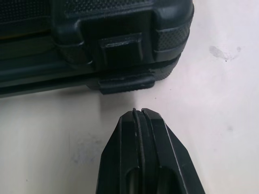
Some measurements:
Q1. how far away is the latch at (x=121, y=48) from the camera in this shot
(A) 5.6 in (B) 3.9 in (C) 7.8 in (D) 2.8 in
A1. D

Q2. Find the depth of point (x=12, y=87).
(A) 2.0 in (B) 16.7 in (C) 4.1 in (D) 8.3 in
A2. C

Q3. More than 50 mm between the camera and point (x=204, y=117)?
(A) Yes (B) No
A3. A

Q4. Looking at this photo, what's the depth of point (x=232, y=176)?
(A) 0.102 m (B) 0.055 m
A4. A

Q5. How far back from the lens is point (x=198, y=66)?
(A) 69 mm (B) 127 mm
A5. B

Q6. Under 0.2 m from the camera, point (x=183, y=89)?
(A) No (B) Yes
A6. B

